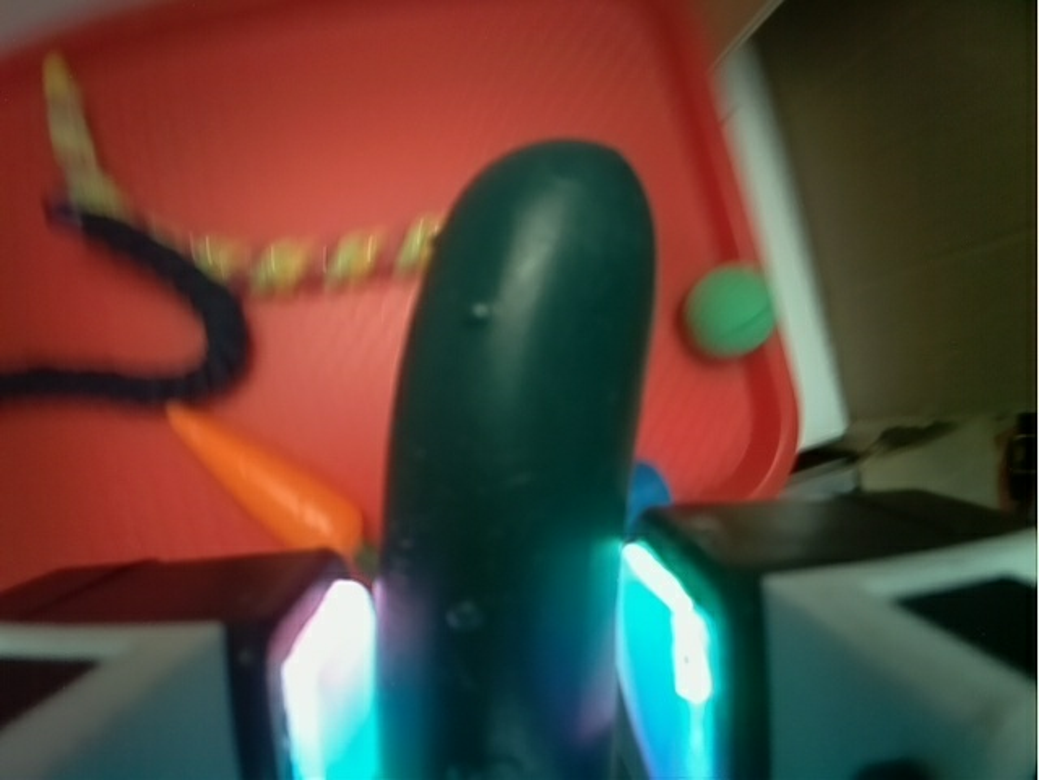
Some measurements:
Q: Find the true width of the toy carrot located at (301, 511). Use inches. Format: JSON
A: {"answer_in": 1.0}
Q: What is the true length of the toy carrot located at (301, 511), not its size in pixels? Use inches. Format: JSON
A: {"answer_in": 3.8}
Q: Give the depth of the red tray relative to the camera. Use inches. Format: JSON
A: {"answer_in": 9.3}
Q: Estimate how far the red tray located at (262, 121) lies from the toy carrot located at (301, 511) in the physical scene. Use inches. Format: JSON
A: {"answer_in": 6.9}
